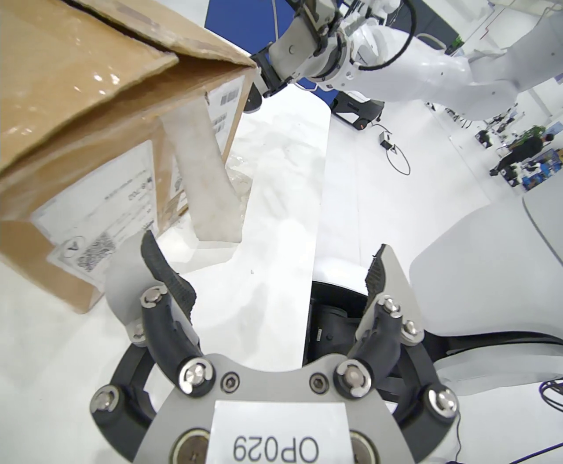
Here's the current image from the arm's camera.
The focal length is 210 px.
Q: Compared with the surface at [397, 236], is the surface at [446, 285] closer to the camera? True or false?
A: True
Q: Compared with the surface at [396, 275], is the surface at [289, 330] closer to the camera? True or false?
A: False
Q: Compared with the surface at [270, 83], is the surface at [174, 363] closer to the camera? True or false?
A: True
